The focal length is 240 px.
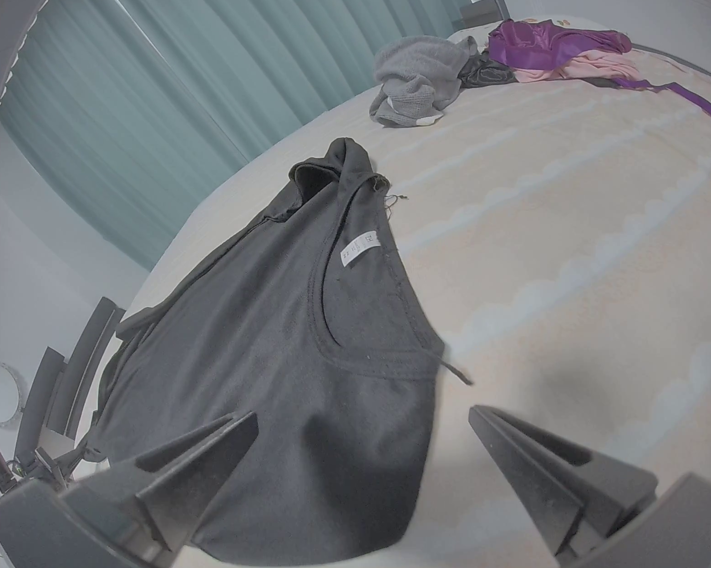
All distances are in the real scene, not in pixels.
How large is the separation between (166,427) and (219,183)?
5.712ft

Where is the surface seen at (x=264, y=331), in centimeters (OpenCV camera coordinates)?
(-6.8, 3.5, 16.7)

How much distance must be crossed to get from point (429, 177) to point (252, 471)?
250mm

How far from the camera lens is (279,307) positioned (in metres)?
0.177

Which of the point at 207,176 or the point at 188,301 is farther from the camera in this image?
the point at 207,176

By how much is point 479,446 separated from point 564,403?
0.124 feet

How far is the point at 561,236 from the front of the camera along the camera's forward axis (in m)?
0.105

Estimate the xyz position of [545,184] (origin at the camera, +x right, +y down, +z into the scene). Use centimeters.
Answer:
(13.2, -7.1, 13.0)

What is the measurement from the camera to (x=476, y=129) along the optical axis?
0.714 feet

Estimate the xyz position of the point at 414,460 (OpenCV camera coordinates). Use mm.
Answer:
(23, 69, 76)

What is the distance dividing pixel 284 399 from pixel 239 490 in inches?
2.35

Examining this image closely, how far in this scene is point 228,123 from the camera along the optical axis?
3.902 ft

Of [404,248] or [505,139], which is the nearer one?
[404,248]

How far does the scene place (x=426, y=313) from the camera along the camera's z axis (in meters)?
0.121

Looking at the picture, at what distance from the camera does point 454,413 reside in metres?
0.084

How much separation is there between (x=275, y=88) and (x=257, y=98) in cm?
11.9

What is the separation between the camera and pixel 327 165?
245 mm

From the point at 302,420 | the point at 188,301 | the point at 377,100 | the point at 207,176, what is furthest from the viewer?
the point at 207,176

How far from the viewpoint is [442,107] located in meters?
0.306

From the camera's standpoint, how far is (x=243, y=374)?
14.8 centimetres

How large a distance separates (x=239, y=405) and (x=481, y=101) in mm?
457

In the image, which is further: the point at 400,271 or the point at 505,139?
the point at 505,139

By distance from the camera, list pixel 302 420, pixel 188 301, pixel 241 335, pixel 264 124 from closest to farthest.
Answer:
pixel 302 420
pixel 241 335
pixel 188 301
pixel 264 124
